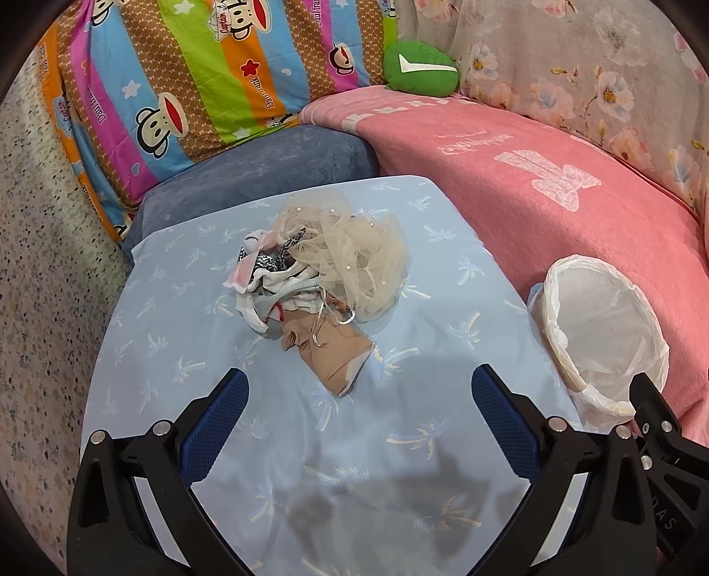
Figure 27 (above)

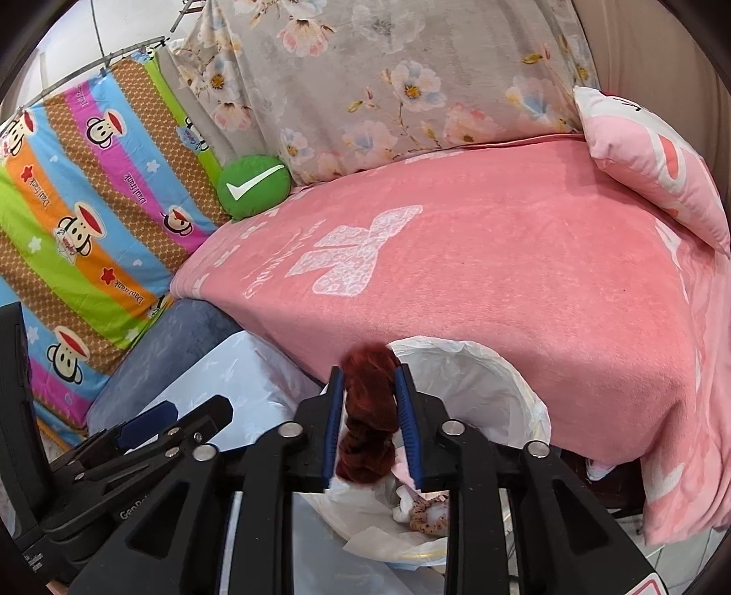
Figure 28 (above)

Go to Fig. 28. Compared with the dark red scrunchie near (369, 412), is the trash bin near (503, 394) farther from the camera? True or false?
True.

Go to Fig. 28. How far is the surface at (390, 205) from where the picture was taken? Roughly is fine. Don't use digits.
Six hundred millimetres.

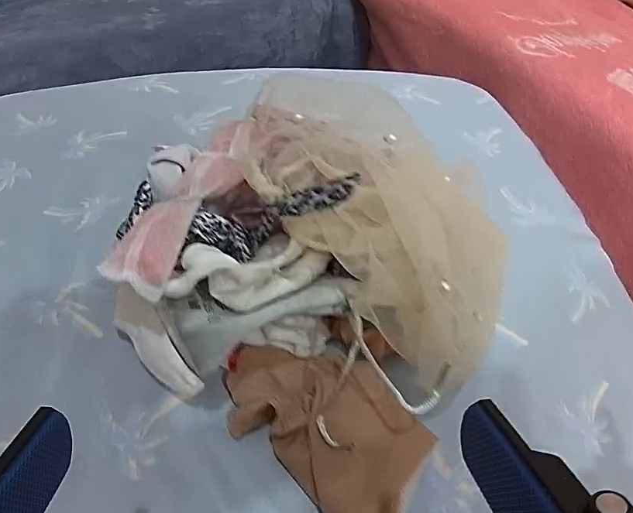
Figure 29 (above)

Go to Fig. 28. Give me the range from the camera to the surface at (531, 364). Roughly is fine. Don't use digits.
Two hundred fifty-one millimetres.

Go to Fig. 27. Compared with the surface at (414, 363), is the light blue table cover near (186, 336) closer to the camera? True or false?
False.

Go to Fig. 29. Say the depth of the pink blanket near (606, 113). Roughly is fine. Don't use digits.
Four hundred sixteen millimetres.

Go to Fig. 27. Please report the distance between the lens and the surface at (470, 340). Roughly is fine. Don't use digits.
Two hundred seventy-seven millimetres.

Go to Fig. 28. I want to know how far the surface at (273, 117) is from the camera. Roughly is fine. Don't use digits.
Eight hundred ninety-six millimetres.

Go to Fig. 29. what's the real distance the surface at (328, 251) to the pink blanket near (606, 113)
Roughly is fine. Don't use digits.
Three hundred eighty-nine millimetres.

